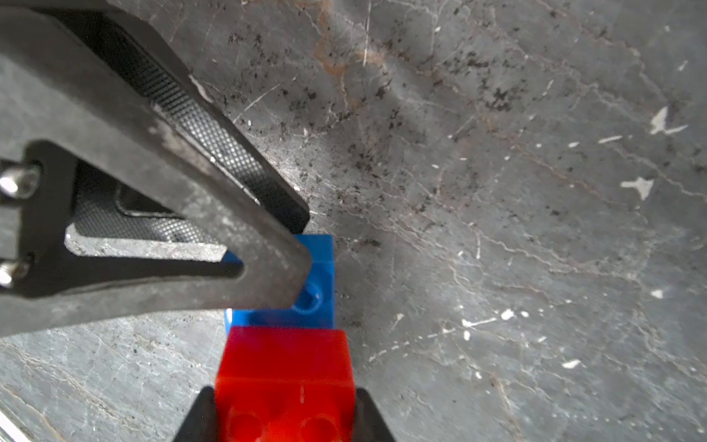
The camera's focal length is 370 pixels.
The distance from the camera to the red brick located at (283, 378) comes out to 8.7 cm.
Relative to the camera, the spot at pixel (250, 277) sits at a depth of 8.9 cm.
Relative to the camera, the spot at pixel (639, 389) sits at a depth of 20.2 cm.
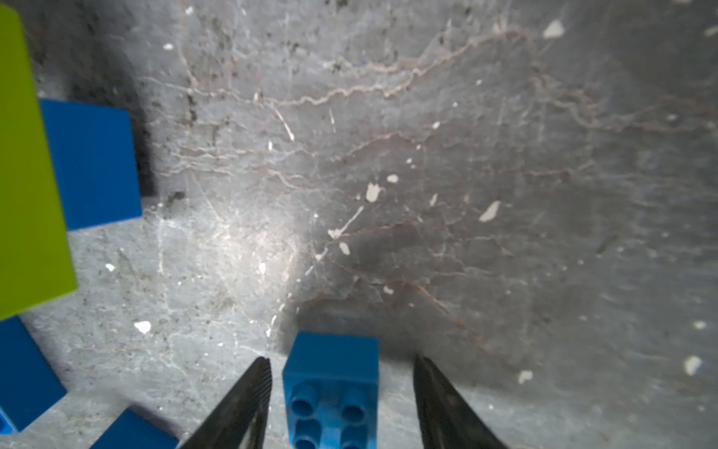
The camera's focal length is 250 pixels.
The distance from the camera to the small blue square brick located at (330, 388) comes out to 8.3 cm.
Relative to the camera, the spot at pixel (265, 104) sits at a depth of 7.8 cm.
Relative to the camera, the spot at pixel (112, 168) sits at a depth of 7.6 cm.
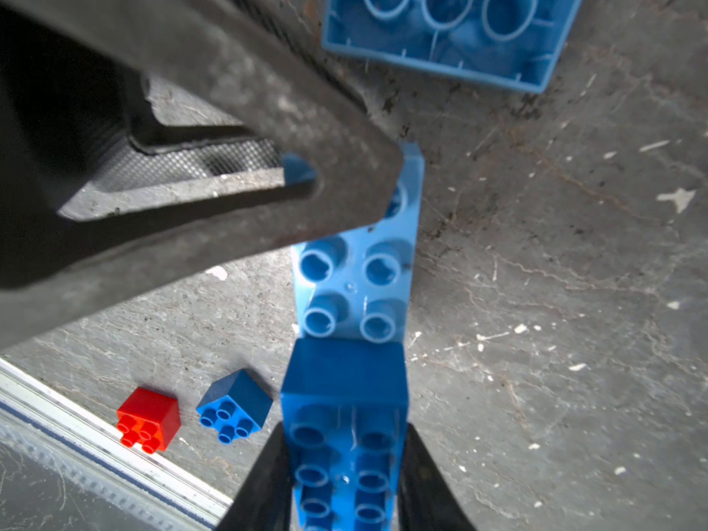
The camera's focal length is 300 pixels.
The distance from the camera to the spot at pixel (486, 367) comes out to 16.0 cm.
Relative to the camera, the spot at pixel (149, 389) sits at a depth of 21.3 cm.
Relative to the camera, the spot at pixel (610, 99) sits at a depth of 10.1 cm.
